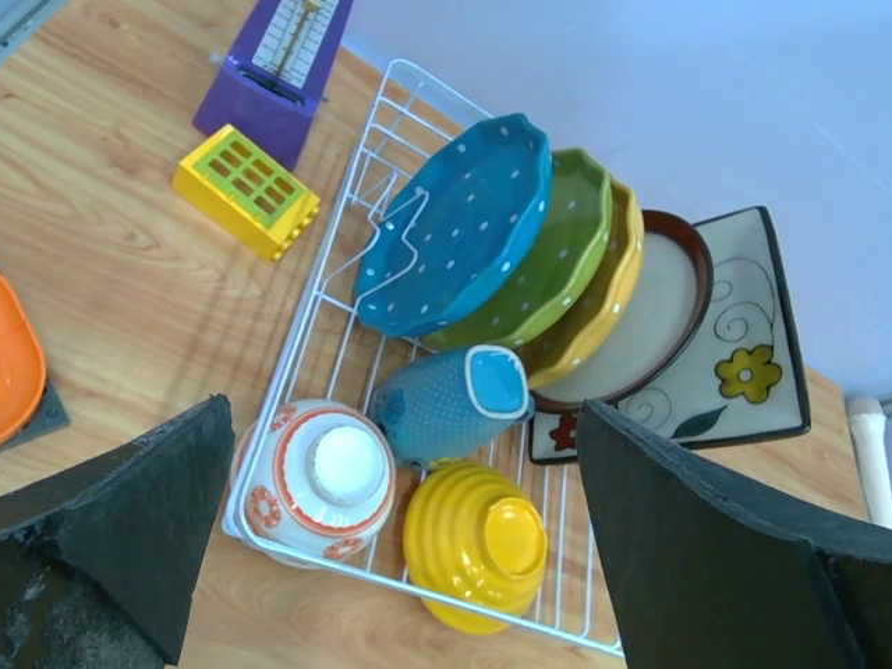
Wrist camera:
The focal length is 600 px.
direction to move the rack located at x=339, y=356 to reach the green-dotted plate located at x=544, y=286, left or right: right
The side of the image the rack located at x=339, y=356 must move toward to reach the yellow plate located at x=569, y=342 is the right.
In image coordinates, the gripper lies on the following side of the blue-dotted plate located at x=445, y=254: left.
